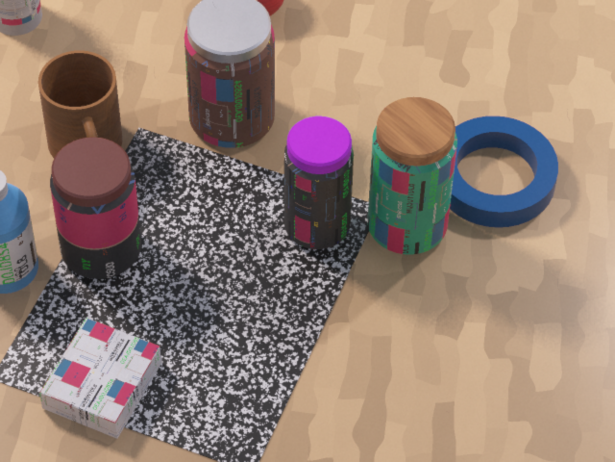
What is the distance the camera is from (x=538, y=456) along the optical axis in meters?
1.653

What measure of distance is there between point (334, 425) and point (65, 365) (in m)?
0.239

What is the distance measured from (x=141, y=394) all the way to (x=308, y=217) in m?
0.220

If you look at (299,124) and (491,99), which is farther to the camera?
(491,99)

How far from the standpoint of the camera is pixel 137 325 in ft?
5.663

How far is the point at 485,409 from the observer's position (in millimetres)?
1680

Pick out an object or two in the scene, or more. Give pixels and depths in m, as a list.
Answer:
- mug (79, 89): 1.842 m
- box (101, 377): 1.662 m

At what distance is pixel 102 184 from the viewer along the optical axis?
166.4 centimetres

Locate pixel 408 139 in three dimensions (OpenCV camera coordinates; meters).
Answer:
(0.088, -0.080, 1.669)

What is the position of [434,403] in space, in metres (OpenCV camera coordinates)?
(0.111, 0.151, 1.683)

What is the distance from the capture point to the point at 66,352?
1676 mm

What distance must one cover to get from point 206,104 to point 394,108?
205mm

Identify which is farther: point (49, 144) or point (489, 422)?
point (49, 144)

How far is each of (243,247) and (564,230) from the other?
300 millimetres

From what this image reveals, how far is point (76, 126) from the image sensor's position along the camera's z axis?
1.780 metres

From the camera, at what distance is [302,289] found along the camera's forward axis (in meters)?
1.752

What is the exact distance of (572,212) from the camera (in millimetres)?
1809

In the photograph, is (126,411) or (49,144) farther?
(49,144)
